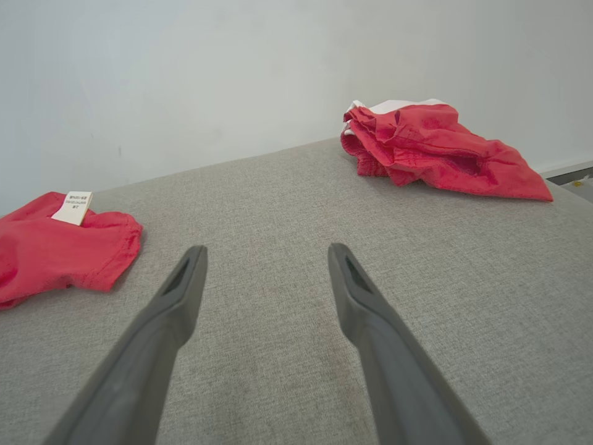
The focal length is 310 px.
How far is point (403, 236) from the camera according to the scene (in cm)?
23.7

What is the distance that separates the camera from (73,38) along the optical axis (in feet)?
1.460

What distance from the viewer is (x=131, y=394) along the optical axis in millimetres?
56

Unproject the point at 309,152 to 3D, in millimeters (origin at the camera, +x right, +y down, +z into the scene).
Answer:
(17, -91, 406)

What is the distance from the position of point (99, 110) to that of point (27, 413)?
0.495 meters

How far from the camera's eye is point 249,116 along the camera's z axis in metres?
0.564

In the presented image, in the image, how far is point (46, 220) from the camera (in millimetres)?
225

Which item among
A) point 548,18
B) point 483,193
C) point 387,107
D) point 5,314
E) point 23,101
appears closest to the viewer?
point 5,314

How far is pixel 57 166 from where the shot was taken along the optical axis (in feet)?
1.693

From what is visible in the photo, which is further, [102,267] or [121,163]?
[121,163]

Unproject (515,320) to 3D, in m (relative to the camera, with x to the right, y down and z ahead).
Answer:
(0.124, 0.055, 0.171)

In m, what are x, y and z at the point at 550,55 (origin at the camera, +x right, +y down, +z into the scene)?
(0.520, -0.342, 0.648)

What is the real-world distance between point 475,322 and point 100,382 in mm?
185

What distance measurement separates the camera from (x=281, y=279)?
20.8 cm

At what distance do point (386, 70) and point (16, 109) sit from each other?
2.095 ft

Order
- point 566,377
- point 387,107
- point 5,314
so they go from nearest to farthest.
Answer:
point 566,377
point 5,314
point 387,107

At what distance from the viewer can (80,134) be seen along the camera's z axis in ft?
1.655

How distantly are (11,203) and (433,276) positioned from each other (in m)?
0.702

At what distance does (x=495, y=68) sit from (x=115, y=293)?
764mm

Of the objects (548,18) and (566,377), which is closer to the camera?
(566,377)

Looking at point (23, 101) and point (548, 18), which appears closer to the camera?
point (23, 101)

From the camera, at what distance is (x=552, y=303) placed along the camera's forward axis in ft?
0.583

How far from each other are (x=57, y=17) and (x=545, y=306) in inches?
25.87
